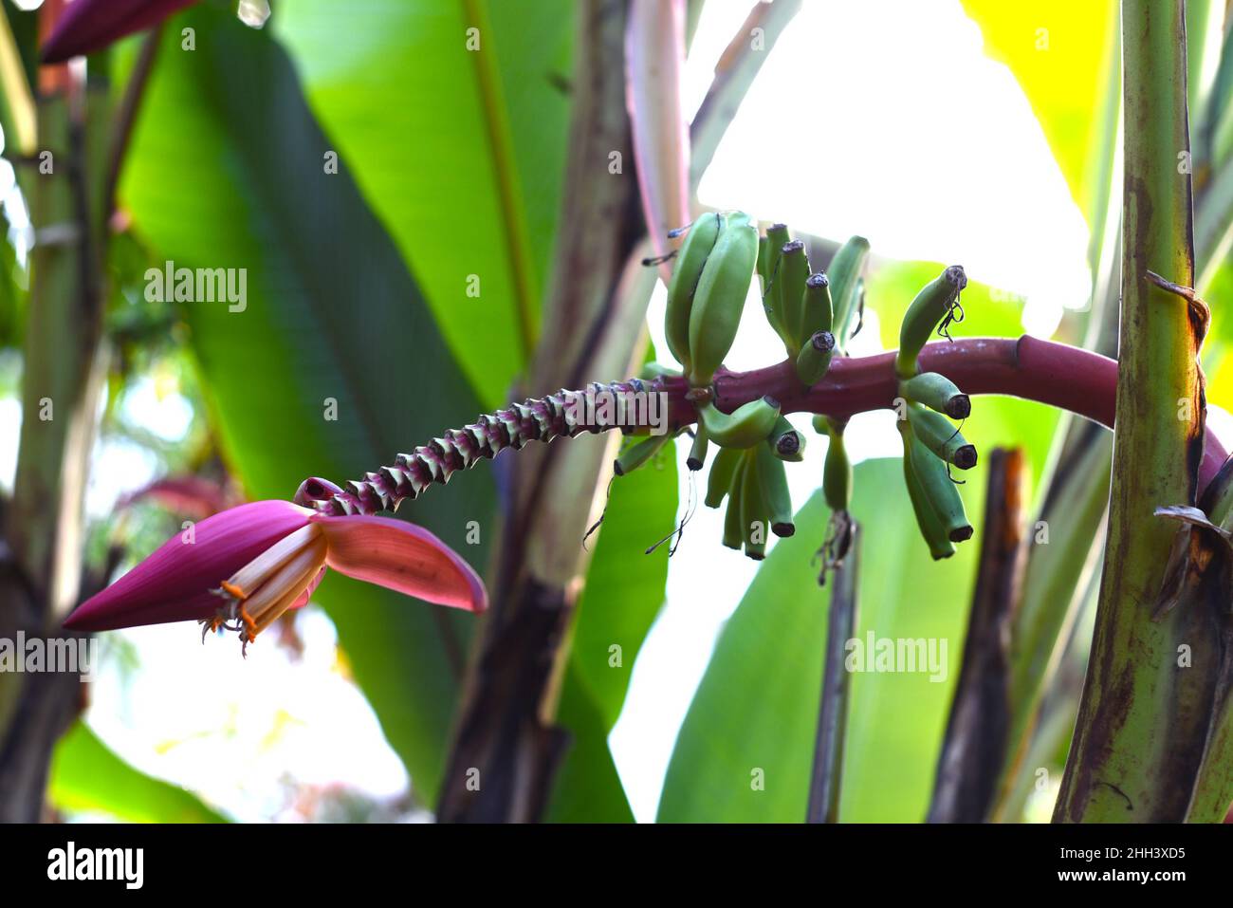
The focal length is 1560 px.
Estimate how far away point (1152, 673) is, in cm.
74.8
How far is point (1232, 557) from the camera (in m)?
0.737
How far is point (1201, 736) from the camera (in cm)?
74.6
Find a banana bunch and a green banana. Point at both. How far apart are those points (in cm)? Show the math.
Banana bunch: pixel (812, 354), depth ≈ 75.4 cm
Green banana: pixel (722, 296), depth ≈ 78.5 cm
Offset in the image plane ≈ 5.2 cm
Depth offset = 78.5 - 75.4 = 3.1 cm
Distance = sqrt(offset in the image plane^2 + depth offset^2) = sqrt(5.2^2 + 3.1^2) = 6.1 cm
